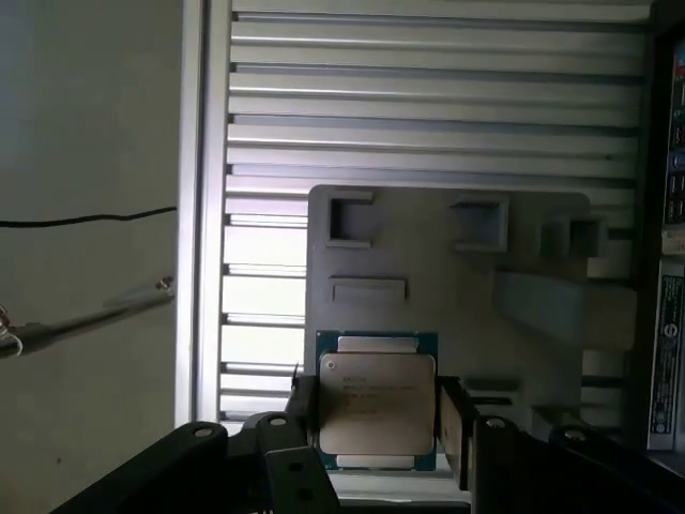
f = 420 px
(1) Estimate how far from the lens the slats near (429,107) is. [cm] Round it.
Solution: approx. 33 cm
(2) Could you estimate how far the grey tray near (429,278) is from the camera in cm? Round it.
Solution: approx. 33 cm
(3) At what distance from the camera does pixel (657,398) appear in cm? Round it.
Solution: approx. 31 cm
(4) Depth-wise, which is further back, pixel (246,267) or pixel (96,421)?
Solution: pixel (96,421)
